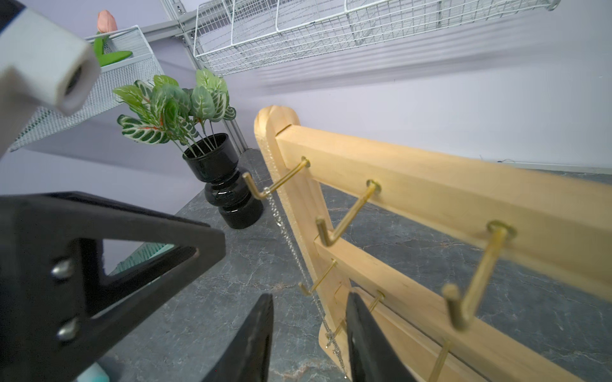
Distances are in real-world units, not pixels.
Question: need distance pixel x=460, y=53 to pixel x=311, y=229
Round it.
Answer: I get 41cm.

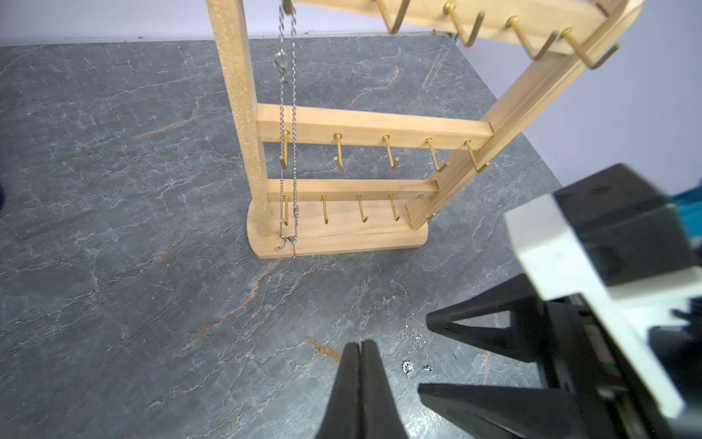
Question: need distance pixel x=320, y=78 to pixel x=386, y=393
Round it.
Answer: I get 50cm.

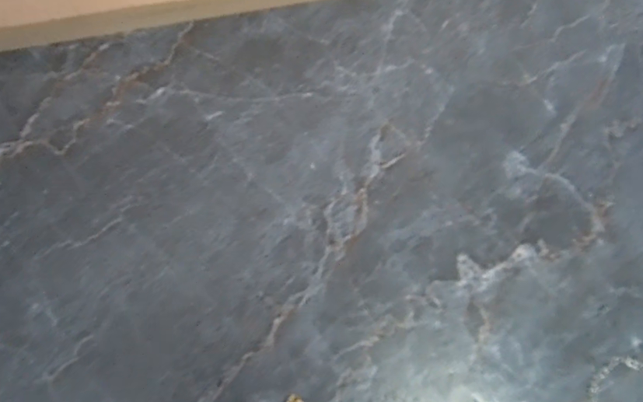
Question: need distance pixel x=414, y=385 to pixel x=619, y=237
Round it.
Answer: I get 6cm.

